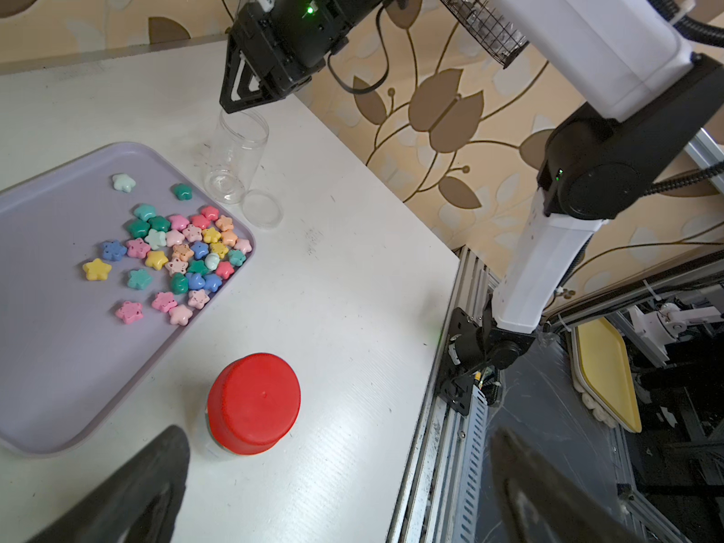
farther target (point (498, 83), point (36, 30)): Point (498, 83)
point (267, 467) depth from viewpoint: 323 mm
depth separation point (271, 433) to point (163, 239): 127 mm
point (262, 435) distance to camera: 220 mm
